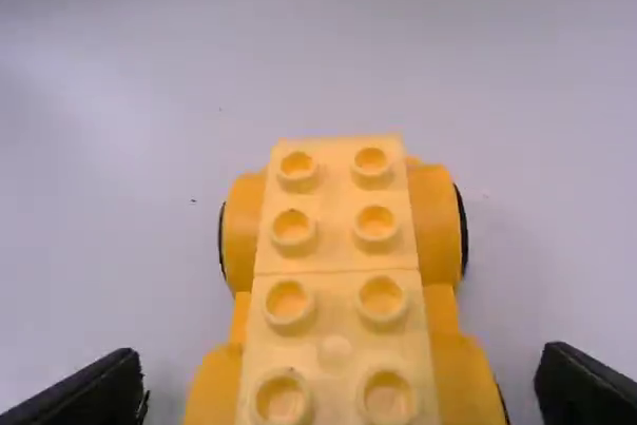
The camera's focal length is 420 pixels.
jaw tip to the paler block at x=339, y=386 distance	3 cm.
